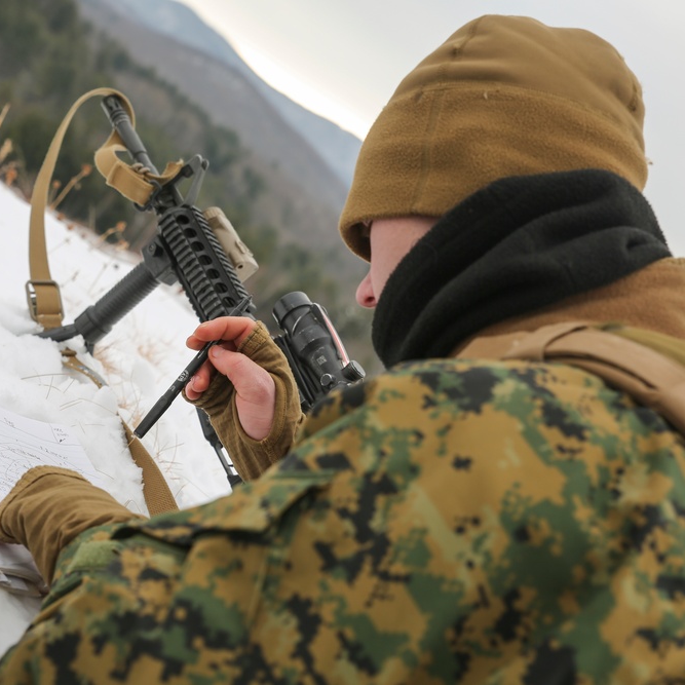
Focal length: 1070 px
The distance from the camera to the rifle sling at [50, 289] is 116.4 cm.
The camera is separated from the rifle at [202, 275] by 104.3 cm.
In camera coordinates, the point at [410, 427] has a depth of 54.5 cm.
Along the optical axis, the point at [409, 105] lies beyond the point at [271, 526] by 19.0 cm.
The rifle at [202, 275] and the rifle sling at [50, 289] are 20.8 cm apart.
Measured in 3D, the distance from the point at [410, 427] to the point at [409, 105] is 27.7 cm.
